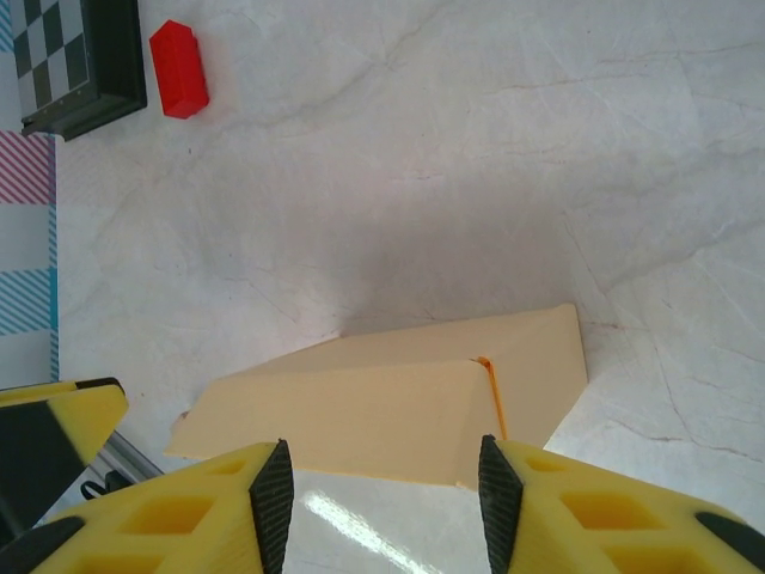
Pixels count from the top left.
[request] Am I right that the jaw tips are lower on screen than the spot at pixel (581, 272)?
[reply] Yes
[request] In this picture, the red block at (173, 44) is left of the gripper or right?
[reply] Left
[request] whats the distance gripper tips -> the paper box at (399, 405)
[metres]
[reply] 0.059 metres
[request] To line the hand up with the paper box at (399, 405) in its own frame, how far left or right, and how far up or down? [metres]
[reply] Right: 0.006 metres; down: 0.028 metres
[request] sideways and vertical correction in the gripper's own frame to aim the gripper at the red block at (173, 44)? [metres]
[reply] Left: 0.158 metres; up: 0.082 metres
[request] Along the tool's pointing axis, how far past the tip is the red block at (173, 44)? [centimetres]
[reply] 33.1 centimetres
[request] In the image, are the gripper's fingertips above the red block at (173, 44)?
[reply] No
